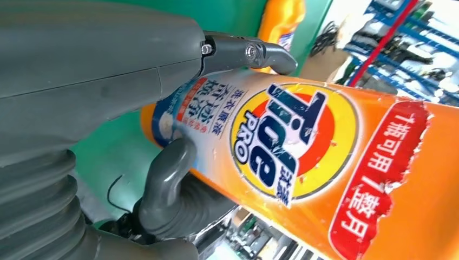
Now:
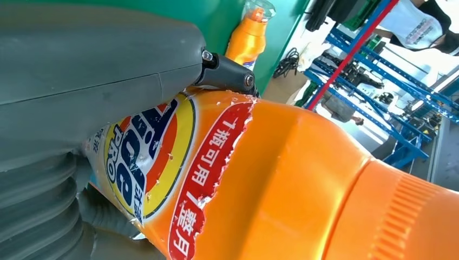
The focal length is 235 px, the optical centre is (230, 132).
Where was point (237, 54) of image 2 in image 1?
[274, 25]
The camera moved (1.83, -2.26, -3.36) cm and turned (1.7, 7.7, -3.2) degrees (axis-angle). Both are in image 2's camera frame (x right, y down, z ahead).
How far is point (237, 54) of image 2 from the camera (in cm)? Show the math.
Match in image 1: (274, 25)
Lens distortion: small
Corrected for the turn = (274, 25) rotated by (-1.7, -7.7, 3.2) degrees = (247, 37)
Shift in y = 37 - 54 = -17 px
Pixels from centre = 37 - 132 = -95 px
Depth = (focal length * move down - pixels from centre * move ahead) / shift = (235 * (-2.26) - (-95) * (-3.36)) / (-17) = (-531.1 - 319.2) / (-17) = -850.3 / (-17) = 50.0 cm
